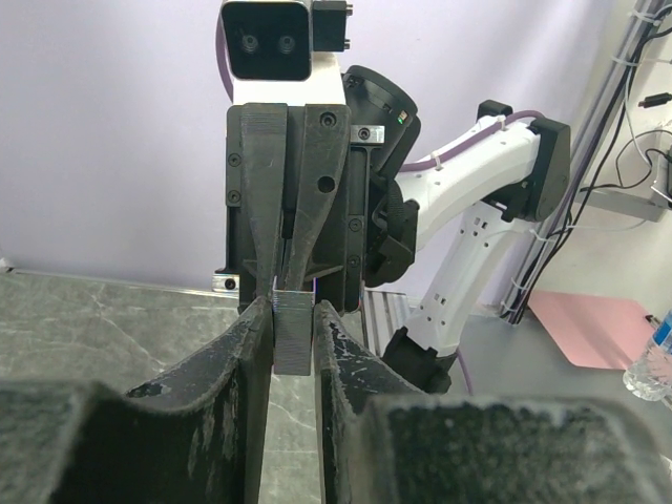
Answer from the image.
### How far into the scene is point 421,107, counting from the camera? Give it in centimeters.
Roughly 72.8 centimeters.

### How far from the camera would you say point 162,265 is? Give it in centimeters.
86.8 centimeters or so.

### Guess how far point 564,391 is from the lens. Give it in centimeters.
Approximately 76.8 centimeters.

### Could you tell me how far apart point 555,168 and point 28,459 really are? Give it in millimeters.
roughly 515 millimeters

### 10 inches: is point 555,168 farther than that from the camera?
Yes.

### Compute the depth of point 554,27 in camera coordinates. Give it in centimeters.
Estimated at 67.4 centimeters.

